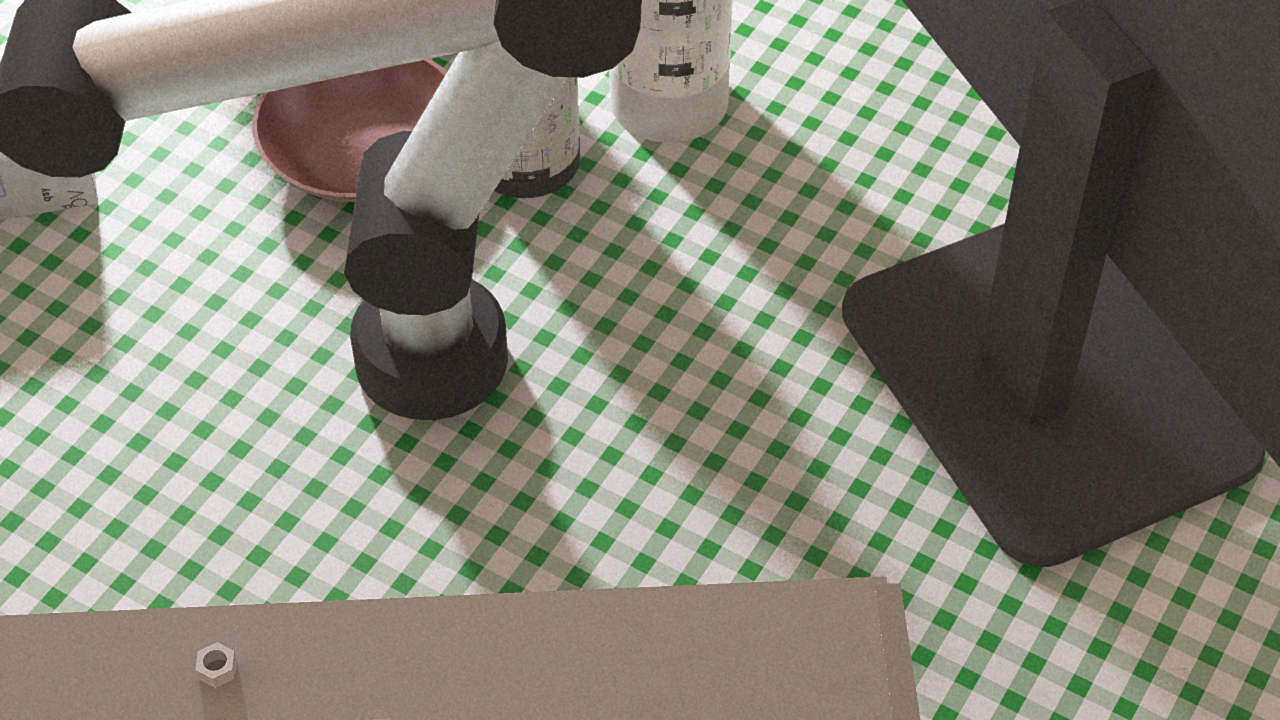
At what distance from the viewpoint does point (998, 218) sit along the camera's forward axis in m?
1.351

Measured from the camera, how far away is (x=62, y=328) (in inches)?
51.10

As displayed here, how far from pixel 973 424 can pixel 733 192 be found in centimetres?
22.7

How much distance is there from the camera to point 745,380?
127.4cm

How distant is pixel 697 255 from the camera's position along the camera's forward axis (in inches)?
52.46

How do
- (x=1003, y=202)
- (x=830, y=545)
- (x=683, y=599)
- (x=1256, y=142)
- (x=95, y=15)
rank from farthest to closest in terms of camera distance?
(x=1003, y=202) → (x=830, y=545) → (x=95, y=15) → (x=1256, y=142) → (x=683, y=599)

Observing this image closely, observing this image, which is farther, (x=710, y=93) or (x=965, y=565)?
(x=710, y=93)

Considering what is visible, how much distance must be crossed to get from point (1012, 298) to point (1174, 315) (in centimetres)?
12.1

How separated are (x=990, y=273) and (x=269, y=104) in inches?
17.99

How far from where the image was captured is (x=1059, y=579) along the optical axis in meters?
1.191

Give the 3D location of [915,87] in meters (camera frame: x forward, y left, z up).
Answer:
(1.420, -0.178, 0.176)

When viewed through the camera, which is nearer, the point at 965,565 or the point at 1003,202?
the point at 965,565

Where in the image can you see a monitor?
(1092, 182)

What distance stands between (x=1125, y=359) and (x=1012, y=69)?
0.202 metres

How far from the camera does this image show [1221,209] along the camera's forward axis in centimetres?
102.8

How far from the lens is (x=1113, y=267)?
131.3cm

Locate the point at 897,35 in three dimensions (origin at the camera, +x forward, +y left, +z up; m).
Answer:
(1.449, -0.170, 0.214)

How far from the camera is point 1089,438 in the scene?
123.6cm
